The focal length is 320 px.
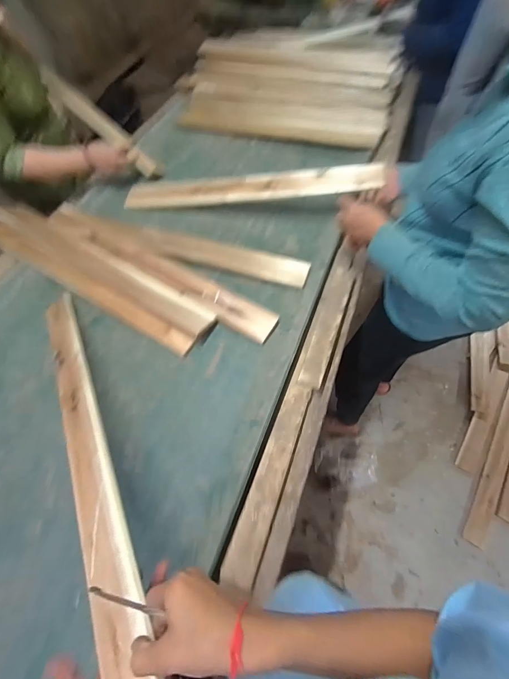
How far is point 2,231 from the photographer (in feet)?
2.90

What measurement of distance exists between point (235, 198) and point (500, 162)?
0.59 m

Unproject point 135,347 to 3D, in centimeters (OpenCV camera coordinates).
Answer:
(-27.0, 1.7, 71.9)

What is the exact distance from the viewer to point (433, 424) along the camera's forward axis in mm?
1405

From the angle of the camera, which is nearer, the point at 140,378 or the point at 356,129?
the point at 140,378

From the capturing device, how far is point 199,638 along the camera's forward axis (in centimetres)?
28.6

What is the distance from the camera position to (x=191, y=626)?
11.41 inches

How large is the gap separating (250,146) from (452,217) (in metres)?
0.81

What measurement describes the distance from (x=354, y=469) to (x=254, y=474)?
899 mm

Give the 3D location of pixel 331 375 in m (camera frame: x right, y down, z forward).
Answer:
(0.159, 0.074, 0.671)

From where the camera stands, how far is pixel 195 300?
29.20 inches

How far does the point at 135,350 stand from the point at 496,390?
1.54m

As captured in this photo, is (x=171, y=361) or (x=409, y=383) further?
(x=409, y=383)

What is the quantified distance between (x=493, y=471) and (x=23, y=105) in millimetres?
2044

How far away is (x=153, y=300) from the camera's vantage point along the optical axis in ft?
2.49

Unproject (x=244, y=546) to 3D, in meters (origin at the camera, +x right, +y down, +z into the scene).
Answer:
(-0.016, 0.327, 0.526)

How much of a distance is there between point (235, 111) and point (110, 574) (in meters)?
1.36

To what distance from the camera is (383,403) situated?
1449 millimetres

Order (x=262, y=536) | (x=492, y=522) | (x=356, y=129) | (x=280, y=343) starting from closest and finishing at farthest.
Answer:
1. (x=262, y=536)
2. (x=280, y=343)
3. (x=356, y=129)
4. (x=492, y=522)

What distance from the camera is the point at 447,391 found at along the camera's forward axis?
4.825 ft

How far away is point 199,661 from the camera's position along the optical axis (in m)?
0.28

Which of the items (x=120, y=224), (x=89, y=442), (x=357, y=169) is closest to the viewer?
(x=89, y=442)

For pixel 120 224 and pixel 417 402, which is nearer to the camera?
pixel 120 224
